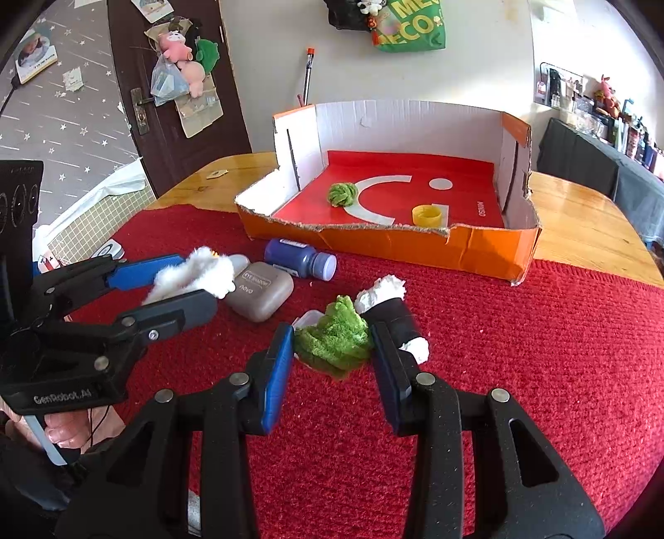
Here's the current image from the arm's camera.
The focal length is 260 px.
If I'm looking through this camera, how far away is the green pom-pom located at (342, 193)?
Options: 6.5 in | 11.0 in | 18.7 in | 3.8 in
11.0 in
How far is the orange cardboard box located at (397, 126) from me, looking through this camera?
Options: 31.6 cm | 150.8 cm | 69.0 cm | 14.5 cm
31.6 cm
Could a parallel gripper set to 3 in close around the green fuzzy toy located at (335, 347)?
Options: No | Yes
Yes
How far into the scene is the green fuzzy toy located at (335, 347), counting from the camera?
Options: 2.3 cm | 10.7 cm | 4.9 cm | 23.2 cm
10.7 cm
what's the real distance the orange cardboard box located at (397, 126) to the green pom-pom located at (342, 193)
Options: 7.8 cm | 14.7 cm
14.7 cm
